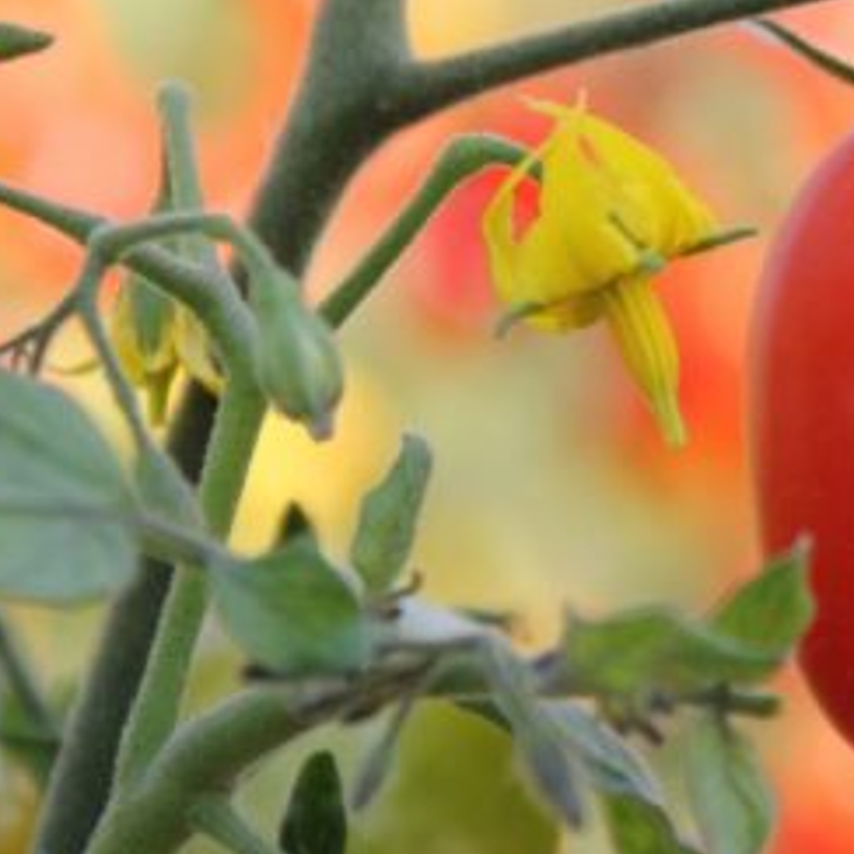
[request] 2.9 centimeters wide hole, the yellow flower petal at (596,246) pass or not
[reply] yes
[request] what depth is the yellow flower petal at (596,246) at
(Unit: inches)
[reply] 13.0 inches
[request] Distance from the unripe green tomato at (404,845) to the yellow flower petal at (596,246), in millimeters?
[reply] 53 millimeters
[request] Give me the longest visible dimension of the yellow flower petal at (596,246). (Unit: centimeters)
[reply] 2.2 centimeters
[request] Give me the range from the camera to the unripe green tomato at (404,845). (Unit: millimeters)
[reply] 365 millimeters
